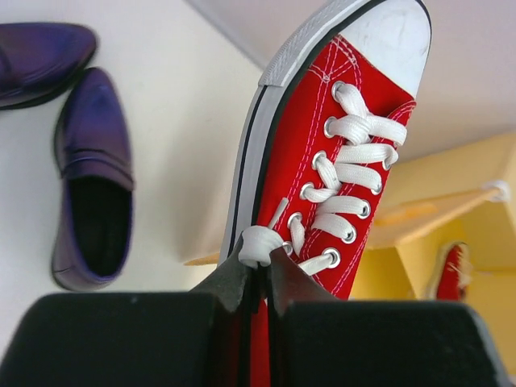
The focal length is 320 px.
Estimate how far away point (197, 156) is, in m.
0.561
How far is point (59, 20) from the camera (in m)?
0.459
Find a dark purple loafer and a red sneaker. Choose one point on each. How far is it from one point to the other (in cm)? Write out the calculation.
Dark purple loafer: pixel (92, 147), depth ≈ 36.9 cm
Red sneaker: pixel (450, 280), depth ≈ 68.3 cm
Gap in the image plane ≈ 65.6 cm
Depth gap = 68.3 - 36.9 = 31.4 cm
Straight-line distance = sqrt(gap in the image plane^2 + depth gap^2) = sqrt(65.6^2 + 31.4^2) = 72.7 cm
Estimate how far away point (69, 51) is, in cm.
40.7
